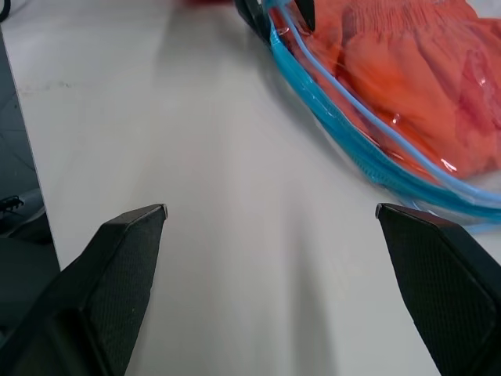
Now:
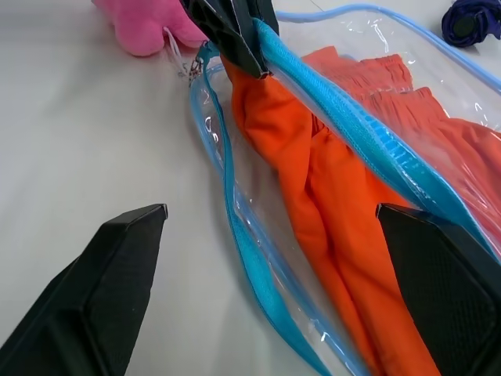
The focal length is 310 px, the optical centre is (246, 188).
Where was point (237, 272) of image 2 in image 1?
[318, 147]
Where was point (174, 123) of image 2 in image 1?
[240, 61]
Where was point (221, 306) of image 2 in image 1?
[312, 168]
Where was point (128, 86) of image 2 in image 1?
[195, 42]
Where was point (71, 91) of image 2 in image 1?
[155, 52]
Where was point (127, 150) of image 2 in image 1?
[212, 85]
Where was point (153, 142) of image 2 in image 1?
[229, 76]
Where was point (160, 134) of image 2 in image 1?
[232, 70]
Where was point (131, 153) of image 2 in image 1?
[216, 86]
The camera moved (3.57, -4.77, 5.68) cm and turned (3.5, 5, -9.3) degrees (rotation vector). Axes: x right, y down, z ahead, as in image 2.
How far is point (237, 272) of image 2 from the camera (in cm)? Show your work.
Match in image 1: (318, 147)
Lens distortion: small
Corrected for the turn = (318, 147) rotated by (-3.5, -5, 9.3) degrees = (294, 176)
Parallax in y = 176 - 272 = -96 px
Pixels from centre = 176 - 188 = -12 px
Depth = (focal length * move down - pixels from centre * move ahead) / parallax = (310 * (-4.77) - (-12) * 5.68) / (-96) = (-1478.7 - (-68.16)) / (-96) = -1410.54 / (-96) = 14.7 cm
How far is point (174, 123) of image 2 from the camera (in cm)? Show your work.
Match in image 1: (240, 61)
Lens distortion: small
Corrected for the turn = (240, 61) rotated by (-3.5, -5, 9.3) degrees = (232, 81)
Parallax in x = 232 - 174 = 58 px
Pixels from centre = 232 - 246 = -14 px
Depth = (focal length * move right - pixels from centre * move ahead) / parallax = (310 * 3.57 - (-14) * 5.68) / 58 = (1106.7 - (-79.52)) / 58 = 1186.22 / 58 = 20.5 cm
